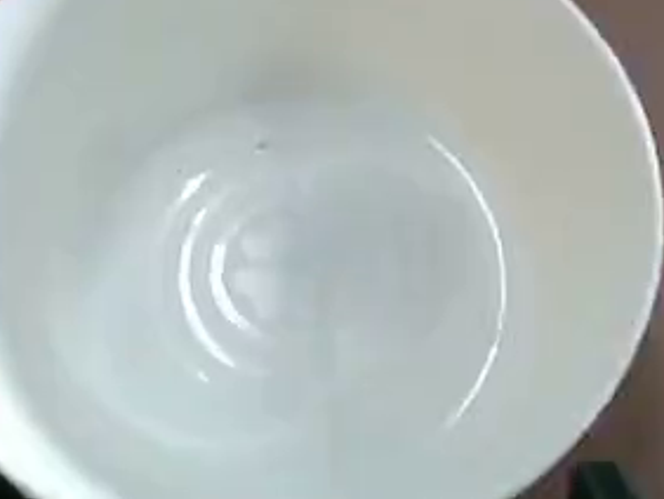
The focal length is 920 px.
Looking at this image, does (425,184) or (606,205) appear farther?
(425,184)

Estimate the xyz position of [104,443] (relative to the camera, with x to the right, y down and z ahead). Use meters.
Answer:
(-0.037, 0.032, 0.154)

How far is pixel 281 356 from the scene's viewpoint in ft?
0.570

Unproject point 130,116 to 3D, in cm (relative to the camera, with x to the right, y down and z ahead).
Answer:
(-3.9, -2.6, 17.8)

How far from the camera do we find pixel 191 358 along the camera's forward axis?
171mm

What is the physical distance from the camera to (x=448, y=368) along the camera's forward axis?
0.169 meters

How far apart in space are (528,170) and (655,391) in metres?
0.052

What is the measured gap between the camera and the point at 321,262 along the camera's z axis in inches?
7.18

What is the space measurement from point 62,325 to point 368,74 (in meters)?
0.077

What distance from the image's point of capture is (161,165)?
0.603 ft

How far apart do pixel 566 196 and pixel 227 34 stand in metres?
0.074

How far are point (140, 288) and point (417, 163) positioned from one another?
0.061 m

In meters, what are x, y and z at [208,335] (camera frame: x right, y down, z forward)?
(-0.023, 0.016, 0.174)

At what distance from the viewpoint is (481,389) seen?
6.45 inches

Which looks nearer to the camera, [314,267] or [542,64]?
[542,64]

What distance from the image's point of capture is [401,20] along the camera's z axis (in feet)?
0.579

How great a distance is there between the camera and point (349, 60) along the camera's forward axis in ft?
0.606

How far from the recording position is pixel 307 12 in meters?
0.180

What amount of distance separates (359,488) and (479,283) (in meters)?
0.046

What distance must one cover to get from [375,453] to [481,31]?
7.9 cm
